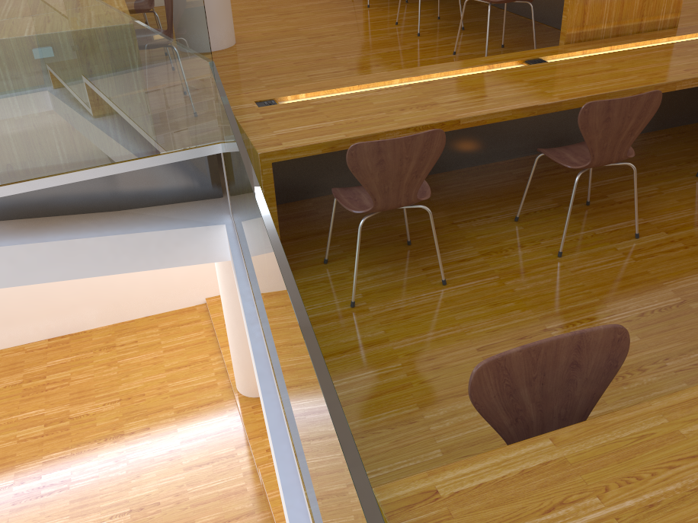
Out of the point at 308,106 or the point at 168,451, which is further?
the point at 168,451

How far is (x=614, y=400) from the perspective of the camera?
2229 mm

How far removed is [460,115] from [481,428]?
4.39ft

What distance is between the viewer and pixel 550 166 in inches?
150

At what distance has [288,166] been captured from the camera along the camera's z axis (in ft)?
11.3

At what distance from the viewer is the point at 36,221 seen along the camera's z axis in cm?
332

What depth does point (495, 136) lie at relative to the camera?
149 inches

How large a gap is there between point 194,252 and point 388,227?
1025 millimetres

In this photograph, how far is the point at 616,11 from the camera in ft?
12.2

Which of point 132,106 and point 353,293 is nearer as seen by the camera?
point 353,293

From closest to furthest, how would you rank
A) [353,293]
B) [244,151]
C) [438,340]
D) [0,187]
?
[244,151] < [438,340] < [353,293] < [0,187]

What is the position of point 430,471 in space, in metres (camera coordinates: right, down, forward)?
(0.15, 0.39, 1.25)

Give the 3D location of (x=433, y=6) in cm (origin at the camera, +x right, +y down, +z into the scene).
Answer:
(71, -217, 574)

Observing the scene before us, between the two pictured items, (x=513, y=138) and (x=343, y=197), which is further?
(x=513, y=138)

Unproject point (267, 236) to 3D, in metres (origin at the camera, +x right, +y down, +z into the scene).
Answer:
(-0.21, -0.06, 1.74)

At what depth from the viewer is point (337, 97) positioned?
3108 mm

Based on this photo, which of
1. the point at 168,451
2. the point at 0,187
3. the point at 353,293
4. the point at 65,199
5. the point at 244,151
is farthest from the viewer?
the point at 168,451

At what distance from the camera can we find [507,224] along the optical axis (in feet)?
10.7

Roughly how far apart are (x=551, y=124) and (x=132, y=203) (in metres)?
2.36

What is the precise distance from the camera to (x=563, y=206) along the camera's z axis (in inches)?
133

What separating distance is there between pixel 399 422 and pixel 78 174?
75.2 inches

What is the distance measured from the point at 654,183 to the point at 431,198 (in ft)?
3.87

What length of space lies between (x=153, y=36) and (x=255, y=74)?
4.44 feet
